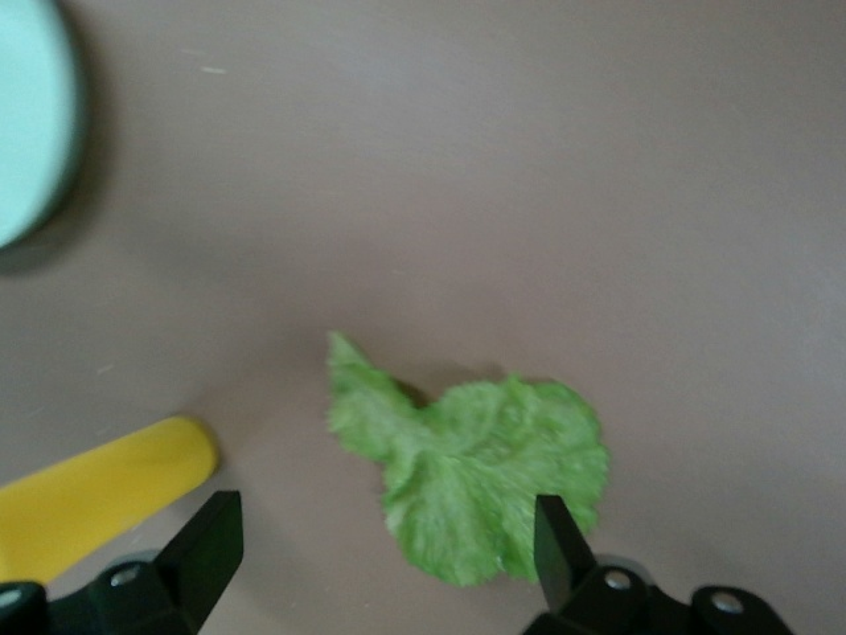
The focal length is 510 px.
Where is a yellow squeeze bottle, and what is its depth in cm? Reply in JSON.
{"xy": [66, 509], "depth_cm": 22.4}
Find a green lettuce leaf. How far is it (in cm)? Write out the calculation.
Location: (468, 459)
Edges: (342, 446), (595, 503)
Size in the image = √((595 − 342)² + (503 − 446)²) = 259 px
Real size ≈ 13.9 cm
Depth = focal length × real size / size in the image = 510 × 13.9 / 259 = 27.4 cm
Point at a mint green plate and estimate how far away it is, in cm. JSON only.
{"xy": [40, 76], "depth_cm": 32.0}
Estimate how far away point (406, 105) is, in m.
0.27
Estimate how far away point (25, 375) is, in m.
0.35
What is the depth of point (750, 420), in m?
0.24
